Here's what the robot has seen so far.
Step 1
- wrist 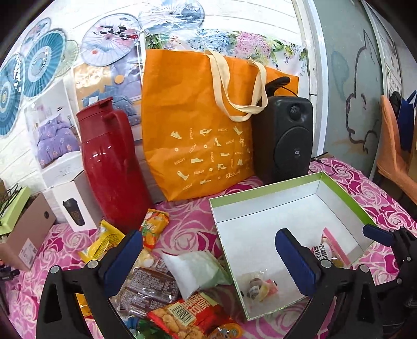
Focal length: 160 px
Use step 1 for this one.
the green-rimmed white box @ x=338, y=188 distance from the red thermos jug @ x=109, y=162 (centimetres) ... 47.6
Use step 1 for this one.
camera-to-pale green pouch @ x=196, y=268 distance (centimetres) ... 19.6
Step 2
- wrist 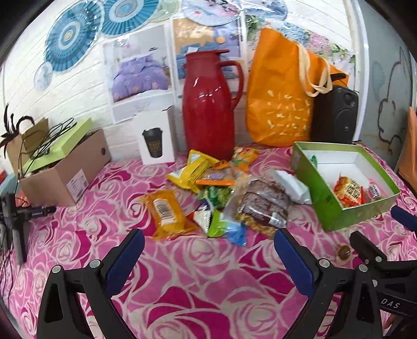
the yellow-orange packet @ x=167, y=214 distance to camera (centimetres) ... 23.0
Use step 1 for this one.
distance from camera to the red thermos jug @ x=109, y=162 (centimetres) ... 27.0
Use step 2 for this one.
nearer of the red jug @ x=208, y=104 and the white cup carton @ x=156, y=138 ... red jug
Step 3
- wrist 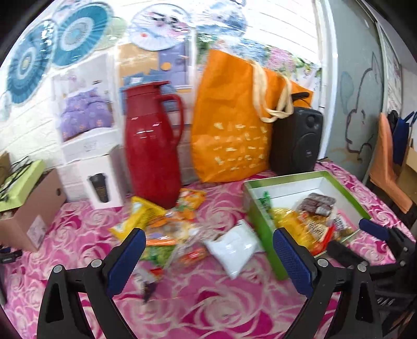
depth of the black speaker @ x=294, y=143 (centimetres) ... 36.1
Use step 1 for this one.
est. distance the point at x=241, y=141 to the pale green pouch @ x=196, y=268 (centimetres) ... 29.4
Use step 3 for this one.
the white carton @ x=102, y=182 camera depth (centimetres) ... 33.3
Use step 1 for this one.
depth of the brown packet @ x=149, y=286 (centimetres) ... 17.5
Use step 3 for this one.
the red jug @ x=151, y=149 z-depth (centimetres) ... 31.9
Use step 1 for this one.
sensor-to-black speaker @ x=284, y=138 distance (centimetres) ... 29.1
